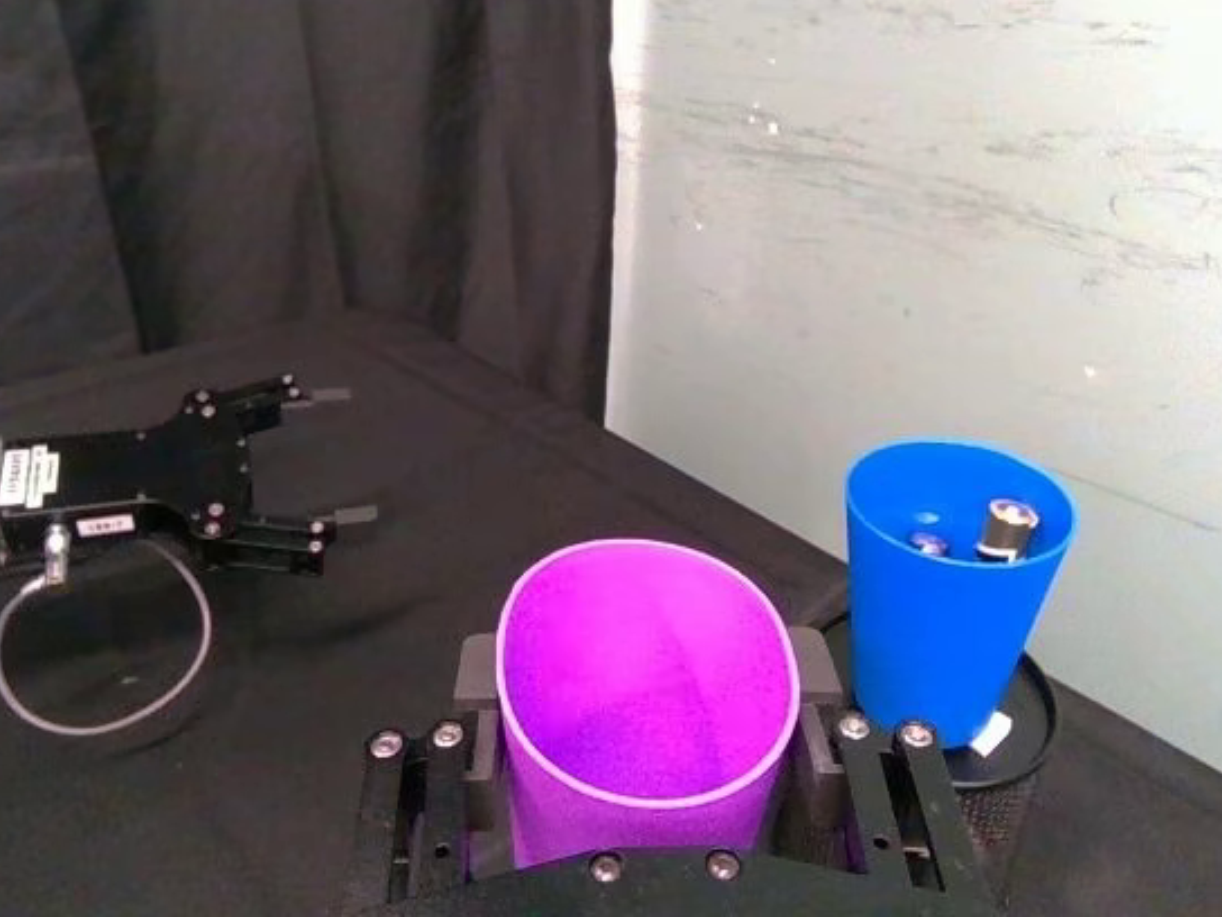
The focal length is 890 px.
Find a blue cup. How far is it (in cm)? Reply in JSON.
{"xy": [944, 625], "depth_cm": 24.4}
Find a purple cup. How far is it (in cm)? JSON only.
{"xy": [645, 657], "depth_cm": 17.0}
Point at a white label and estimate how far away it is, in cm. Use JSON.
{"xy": [106, 524], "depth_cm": 37.1}
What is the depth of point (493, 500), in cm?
58.8
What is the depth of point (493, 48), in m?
0.883
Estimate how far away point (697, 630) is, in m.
0.165
